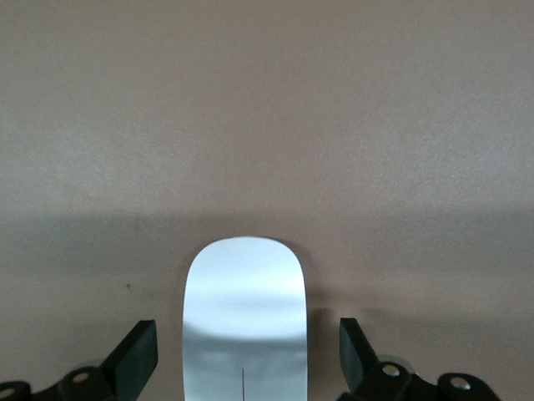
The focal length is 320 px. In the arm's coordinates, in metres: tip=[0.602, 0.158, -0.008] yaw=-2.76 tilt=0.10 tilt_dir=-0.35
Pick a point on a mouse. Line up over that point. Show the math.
Mouse: at (245, 318)
Spot straight below the gripper: (249, 326)
Gap right in the image ≈ 0.000 m
Gap up in the image ≈ 0.009 m
Image right, in the arm's axes = (cos(yaw), sin(yaw)) = (cos(-2.76), sin(-2.76)) = (-0.928, -0.372)
Image up, in the arm's axes = (-sin(yaw), cos(yaw)) = (0.372, -0.928)
Move = gap right * image right + gap up * image up = 0.000 * (-0.928, -0.372) + 0.009 * (0.372, -0.928) = (0.003, -0.008) m
Goal = tip + move = (0.602, 0.158) + (0.003, -0.008) = (0.605, 0.150) m
Length of the move = sqrt(0.003^2 + (-0.008)^2) = 0.009 m
Already lined up (within 0.02 m)? 0.009 < 0.02, so yes
